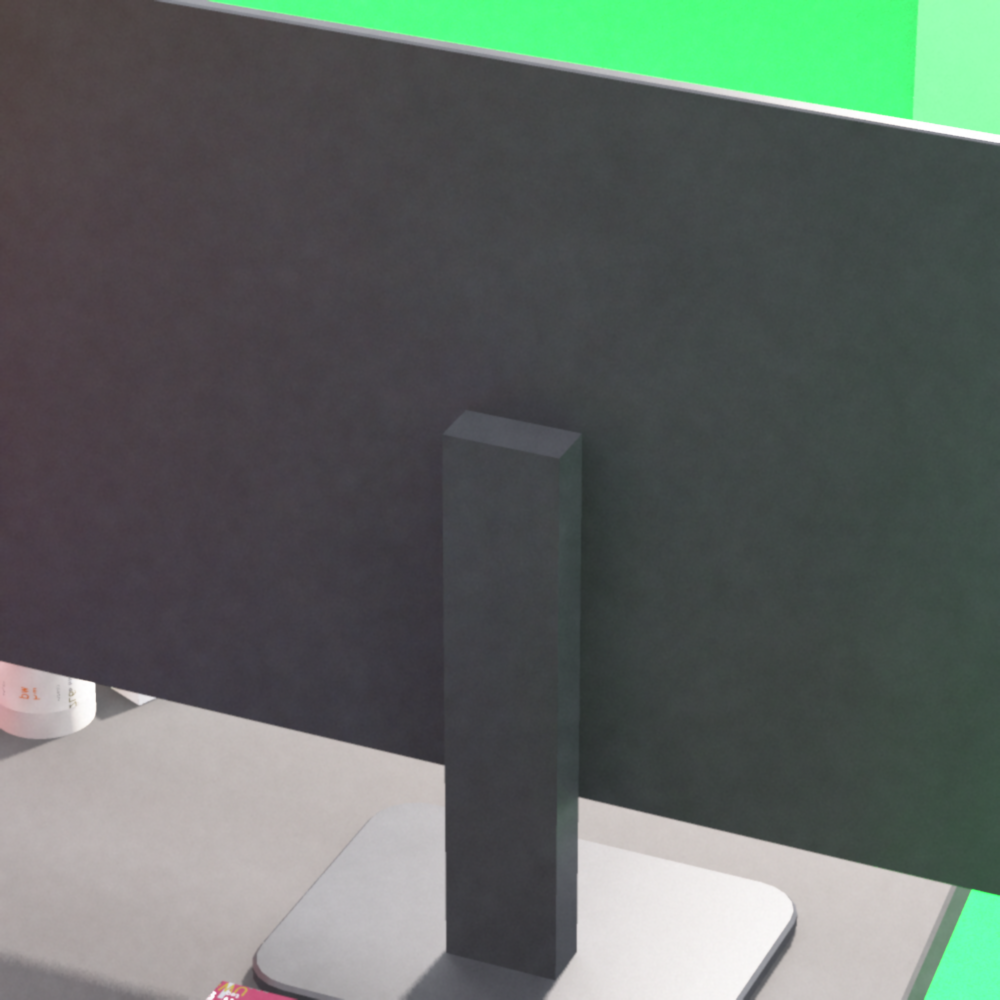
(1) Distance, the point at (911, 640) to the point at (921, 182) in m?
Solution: 0.21
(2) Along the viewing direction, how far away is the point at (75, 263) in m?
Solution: 1.97
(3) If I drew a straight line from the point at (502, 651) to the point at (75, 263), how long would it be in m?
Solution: 0.26
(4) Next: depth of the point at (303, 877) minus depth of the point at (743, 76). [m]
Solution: -2.49
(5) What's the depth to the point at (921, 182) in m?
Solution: 1.78
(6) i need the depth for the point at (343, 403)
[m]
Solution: 1.95
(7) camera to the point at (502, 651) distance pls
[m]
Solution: 1.94
